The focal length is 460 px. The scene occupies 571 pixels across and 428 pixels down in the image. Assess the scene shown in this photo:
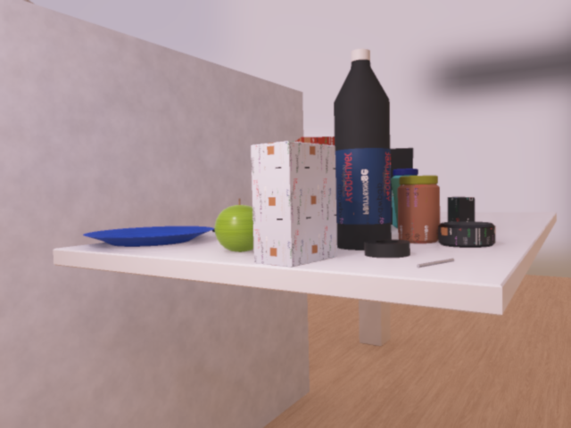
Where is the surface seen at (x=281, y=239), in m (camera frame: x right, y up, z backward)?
(-0.005, -0.032, -0.574)

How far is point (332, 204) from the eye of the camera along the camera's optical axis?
63.1cm

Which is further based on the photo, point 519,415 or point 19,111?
point 519,415

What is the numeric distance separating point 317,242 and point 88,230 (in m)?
0.744

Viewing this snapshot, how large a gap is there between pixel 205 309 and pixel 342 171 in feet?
3.048

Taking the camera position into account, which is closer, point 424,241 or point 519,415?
point 424,241

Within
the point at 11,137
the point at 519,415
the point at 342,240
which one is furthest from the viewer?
the point at 519,415

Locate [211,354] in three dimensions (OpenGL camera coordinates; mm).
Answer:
(-242, -462, -1517)

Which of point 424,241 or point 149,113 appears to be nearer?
point 424,241

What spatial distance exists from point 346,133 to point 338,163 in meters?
0.049

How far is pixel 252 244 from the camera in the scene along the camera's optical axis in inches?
27.58

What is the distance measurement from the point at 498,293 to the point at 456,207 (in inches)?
19.62

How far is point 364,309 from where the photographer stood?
2.673 metres

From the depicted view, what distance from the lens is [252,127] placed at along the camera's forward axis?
1.700 meters

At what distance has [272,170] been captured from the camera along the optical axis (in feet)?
1.892

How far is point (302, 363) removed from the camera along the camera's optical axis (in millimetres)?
2014

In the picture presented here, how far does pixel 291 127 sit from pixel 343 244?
1.274 m

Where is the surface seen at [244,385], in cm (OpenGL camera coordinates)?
(-14.7, -62.2, -166.9)

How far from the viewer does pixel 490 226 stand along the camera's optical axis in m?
0.701

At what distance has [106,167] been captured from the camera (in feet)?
3.854

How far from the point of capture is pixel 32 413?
1.019 metres

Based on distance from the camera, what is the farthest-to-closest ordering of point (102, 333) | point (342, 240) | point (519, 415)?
point (519, 415) > point (102, 333) > point (342, 240)

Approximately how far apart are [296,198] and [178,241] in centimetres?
35.5
